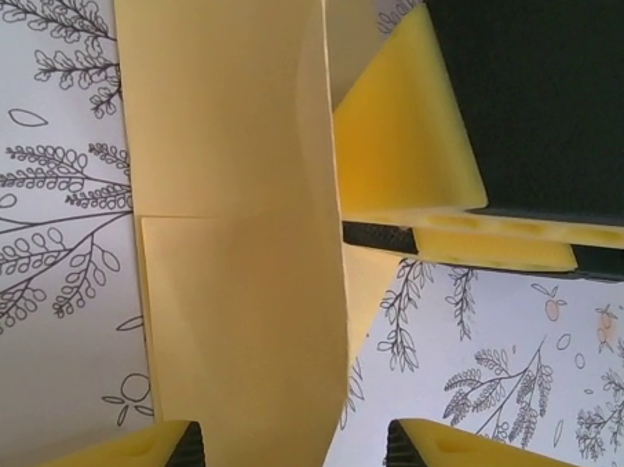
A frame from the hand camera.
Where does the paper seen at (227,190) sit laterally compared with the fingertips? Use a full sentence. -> The horizontal offset in the image from the tool tip to the paper seen at (227,190) is 1.4 centimetres to the left.
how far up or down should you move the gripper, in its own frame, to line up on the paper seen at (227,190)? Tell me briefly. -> Move the gripper 3.2 centimetres up.
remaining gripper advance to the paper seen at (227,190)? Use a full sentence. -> The remaining forward travel before the fingers are even with the paper seen at (227,190) is 4.0 centimetres.
